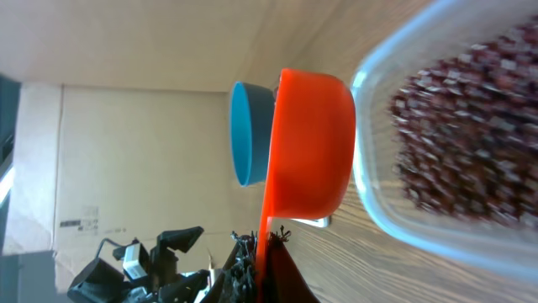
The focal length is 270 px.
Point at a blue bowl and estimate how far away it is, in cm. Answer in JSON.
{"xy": [253, 99], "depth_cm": 37.3}
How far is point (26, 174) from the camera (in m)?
0.951
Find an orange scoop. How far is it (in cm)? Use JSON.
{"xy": [301, 172], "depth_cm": 8.9}
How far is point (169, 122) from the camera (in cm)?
111.7
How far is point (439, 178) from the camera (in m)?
0.159
